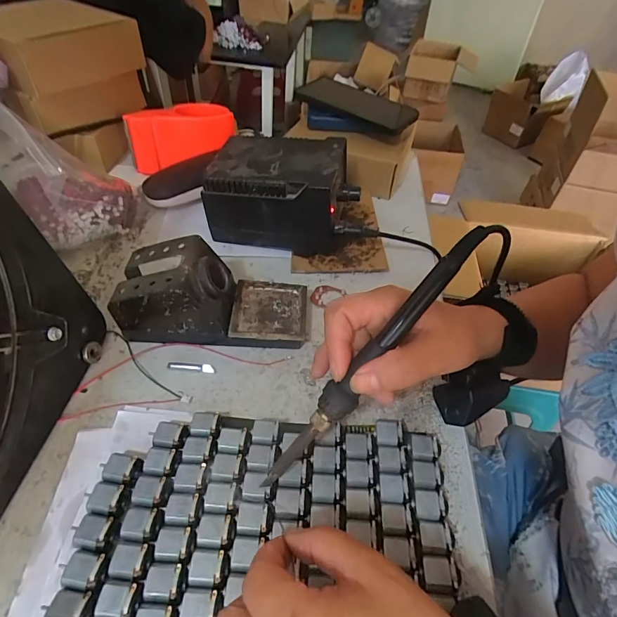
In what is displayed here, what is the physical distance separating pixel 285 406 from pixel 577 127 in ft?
5.349

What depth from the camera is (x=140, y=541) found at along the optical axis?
0.241m

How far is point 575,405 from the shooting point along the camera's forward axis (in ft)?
0.717

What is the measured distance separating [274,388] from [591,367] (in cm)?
22.3

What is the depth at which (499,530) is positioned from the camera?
361 millimetres

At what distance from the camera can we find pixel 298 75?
64.73 inches

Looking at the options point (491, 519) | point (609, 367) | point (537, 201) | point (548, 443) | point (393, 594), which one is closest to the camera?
point (393, 594)

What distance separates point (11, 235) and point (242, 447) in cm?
21.3

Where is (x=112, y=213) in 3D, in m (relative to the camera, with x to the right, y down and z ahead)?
(-0.212, -0.103, 0.423)

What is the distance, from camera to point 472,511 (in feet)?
0.903

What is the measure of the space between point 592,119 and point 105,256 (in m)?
1.647

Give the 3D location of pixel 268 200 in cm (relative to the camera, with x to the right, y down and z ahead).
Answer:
(-4.0, -11.0, 39.9)

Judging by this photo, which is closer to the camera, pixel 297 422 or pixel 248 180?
pixel 297 422

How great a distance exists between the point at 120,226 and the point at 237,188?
15.4 cm

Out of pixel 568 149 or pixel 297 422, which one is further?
pixel 568 149

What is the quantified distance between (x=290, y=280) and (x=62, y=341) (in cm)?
21.8

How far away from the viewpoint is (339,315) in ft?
0.789

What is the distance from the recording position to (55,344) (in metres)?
0.296

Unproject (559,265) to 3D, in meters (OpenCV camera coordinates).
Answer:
(0.513, -0.087, 0.800)

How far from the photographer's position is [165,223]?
18.60 inches

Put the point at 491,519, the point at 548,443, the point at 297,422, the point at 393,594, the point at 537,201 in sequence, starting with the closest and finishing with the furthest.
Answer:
the point at 393,594
the point at 297,422
the point at 491,519
the point at 548,443
the point at 537,201

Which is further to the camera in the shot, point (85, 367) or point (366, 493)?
point (85, 367)

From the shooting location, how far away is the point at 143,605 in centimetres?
22.1
